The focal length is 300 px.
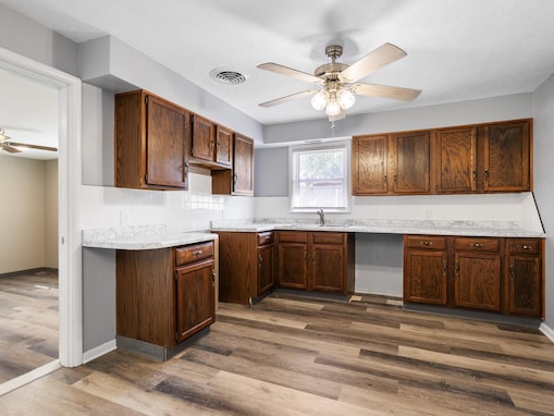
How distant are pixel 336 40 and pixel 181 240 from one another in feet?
6.52

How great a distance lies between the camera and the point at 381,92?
2.44 m

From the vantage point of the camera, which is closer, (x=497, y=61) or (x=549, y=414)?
(x=549, y=414)

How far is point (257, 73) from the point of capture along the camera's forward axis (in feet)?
9.56

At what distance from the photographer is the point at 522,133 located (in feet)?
10.9

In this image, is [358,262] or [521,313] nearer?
[521,313]

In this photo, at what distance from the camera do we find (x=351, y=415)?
5.57ft

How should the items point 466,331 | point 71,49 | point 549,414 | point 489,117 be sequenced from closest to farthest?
point 549,414, point 71,49, point 466,331, point 489,117

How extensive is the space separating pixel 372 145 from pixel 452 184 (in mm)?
1093

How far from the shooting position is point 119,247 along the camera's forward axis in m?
2.18

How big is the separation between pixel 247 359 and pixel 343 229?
2040 millimetres

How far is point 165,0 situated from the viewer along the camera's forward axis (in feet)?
6.33

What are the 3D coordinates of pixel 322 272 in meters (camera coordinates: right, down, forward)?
(0.60, 0.85, 3.91)

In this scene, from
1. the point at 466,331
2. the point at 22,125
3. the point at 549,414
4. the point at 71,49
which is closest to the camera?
the point at 549,414

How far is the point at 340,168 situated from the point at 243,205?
160 centimetres

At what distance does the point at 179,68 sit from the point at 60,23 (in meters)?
0.92

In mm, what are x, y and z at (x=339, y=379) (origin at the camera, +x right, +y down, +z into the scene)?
(435, 1201, 2070)

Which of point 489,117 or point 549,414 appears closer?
point 549,414

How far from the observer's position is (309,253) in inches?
157

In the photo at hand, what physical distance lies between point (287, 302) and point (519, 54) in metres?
3.38

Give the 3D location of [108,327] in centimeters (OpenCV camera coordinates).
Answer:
(-141, 100, 250)

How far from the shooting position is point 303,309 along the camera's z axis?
3.52 meters

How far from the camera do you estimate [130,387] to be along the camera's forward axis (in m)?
1.99
